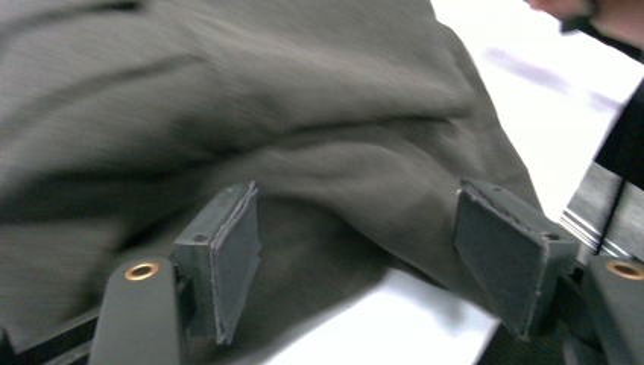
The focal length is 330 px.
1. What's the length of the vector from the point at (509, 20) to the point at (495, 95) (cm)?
14.6 cm
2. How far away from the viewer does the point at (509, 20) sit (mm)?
336 mm
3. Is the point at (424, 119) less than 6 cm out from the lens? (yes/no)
no
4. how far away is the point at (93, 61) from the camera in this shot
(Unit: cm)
8.7 cm
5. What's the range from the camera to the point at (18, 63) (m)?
0.086 m
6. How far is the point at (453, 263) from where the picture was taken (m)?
0.111 m
